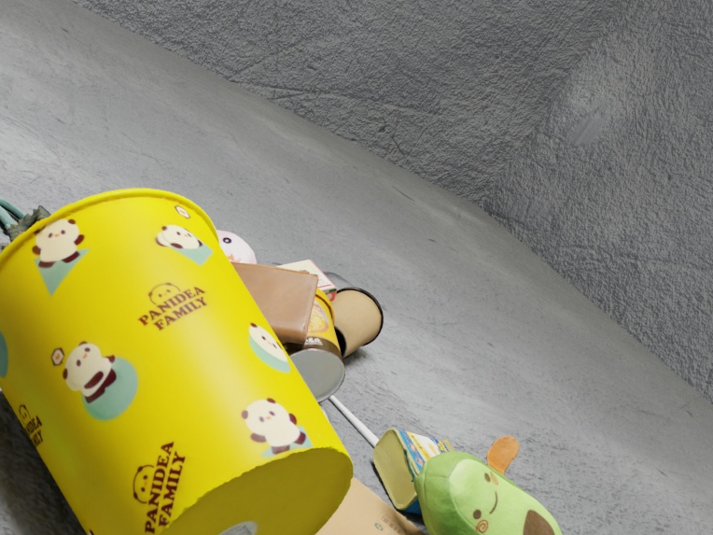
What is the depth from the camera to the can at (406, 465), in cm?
97.7
